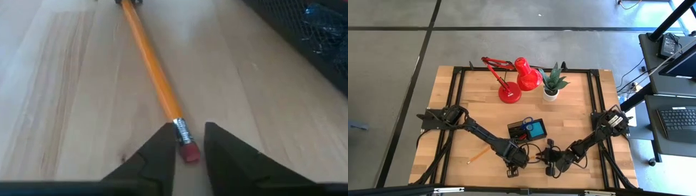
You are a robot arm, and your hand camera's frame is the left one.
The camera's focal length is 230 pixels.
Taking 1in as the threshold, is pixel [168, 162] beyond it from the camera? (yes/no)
yes

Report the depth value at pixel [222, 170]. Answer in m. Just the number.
0.085

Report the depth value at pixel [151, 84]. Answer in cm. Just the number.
11.7

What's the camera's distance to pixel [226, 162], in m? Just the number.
0.079

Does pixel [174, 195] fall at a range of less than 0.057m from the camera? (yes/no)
no

